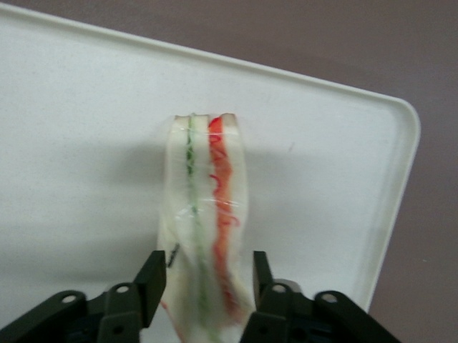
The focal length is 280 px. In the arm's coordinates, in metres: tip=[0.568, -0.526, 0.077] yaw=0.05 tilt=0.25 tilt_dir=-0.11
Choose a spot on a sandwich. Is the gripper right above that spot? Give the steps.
Sandwich: pixel (208, 185)
Spot straight below the gripper: (207, 256)
Offset right in the picture ≈ 0.004 m
Offset up in the picture ≈ 0.043 m
Picture right, in the arm's axes = (cos(yaw), sin(yaw)) = (cos(0.05), sin(0.05)) = (0.999, 0.050)
Picture up, in the arm's axes = (-sin(yaw), cos(yaw)) = (-0.050, 0.999)
Move = offset right × picture right + offset up × picture up = 0.004 × (0.999, 0.050) + 0.043 × (-0.050, 0.999) = (0.002, 0.043) m
Goal = tip + move = (0.568, -0.526) + (0.002, 0.043) = (0.570, -0.483) m
Distance to move = √(0.002² + 0.043²) = 0.043 m
Lined up (within 0.02 m)? 0.043 ≥ 0.02, so no
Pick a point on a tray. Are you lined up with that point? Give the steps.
Tray: pixel (86, 142)
Spot straight below the gripper: (207, 256)
Offset right in the picture ≈ -0.074 m
Offset up in the picture ≈ 0.069 m
Picture right, in the arm's axes = (cos(yaw), sin(yaw)) = (cos(0.05), sin(0.05)) = (0.999, 0.050)
Picture up, in the arm's axes = (-sin(yaw), cos(yaw)) = (-0.050, 0.999)
Move = offset right × picture right + offset up × picture up = -0.074 × (0.999, 0.050) + 0.069 × (-0.050, 0.999) = (-0.077, 0.065) m
Goal = tip + move = (0.568, -0.526) + (-0.077, 0.065) = (0.491, -0.461) m
Distance to move = √((-0.077)² + 0.065²) = 0.101 m
Lined up (within 0.02 m)? 0.101 ≥ 0.02, so no
